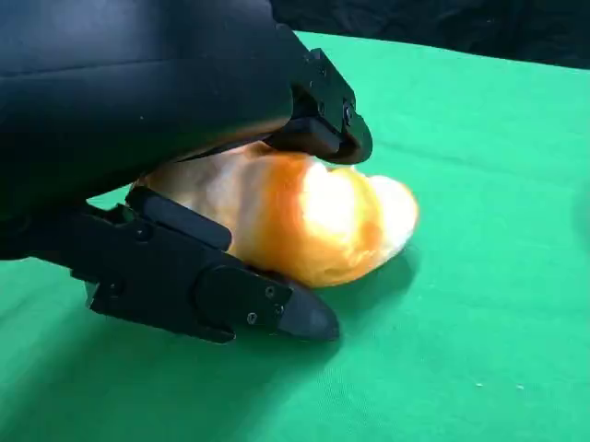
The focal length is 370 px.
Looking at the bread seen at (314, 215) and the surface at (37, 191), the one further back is the bread seen at (314, 215).
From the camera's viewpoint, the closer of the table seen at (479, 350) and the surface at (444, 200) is the table seen at (479, 350).
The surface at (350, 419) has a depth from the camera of 10.3 centimeters.
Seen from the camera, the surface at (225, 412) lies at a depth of 10.5 centimeters.
